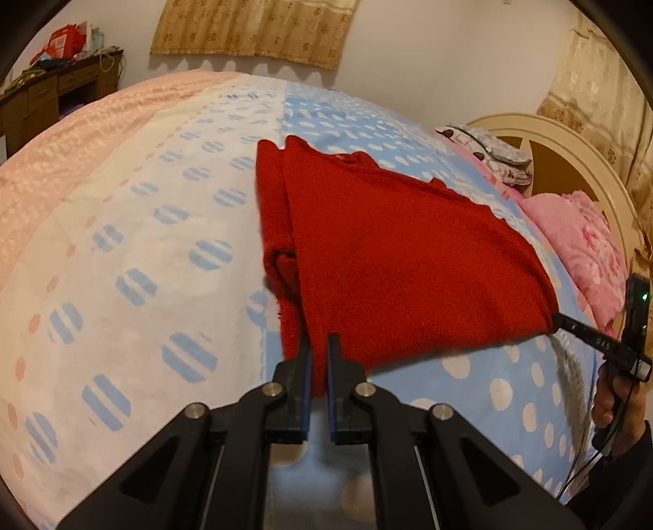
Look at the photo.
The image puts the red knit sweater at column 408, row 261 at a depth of 0.17 m.
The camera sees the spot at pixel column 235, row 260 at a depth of 0.16 m.
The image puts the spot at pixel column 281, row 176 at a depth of 0.19 m.
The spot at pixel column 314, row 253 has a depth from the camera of 0.14 m.
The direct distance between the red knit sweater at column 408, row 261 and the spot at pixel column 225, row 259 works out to 0.13 m.
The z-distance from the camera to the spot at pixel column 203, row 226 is 0.17 m.
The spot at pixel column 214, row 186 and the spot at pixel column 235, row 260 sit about 0.09 m from each other.
